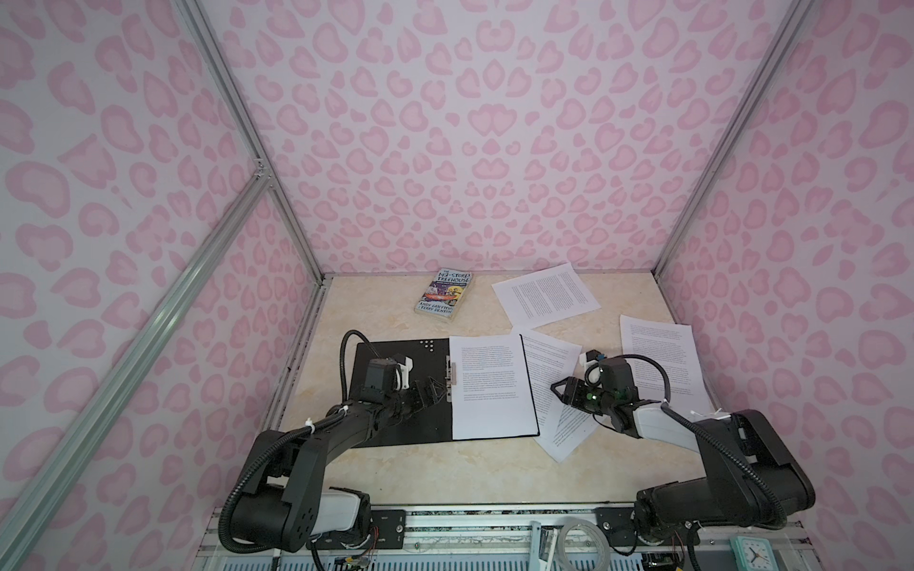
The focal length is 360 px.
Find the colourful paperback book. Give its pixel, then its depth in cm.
(442, 297), 113.3 cm
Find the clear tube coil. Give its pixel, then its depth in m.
(602, 562), 0.672 m
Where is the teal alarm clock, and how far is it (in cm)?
(750, 553), 69.8 cm
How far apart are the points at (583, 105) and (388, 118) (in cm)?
48.3
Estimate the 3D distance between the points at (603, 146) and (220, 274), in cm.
100.2
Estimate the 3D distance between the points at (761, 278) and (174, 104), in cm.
132.1
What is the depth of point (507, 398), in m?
0.94
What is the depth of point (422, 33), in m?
0.76
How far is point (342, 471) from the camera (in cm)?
83.6
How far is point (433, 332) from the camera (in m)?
1.08
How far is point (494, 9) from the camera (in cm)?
73.2
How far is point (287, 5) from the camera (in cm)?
71.9
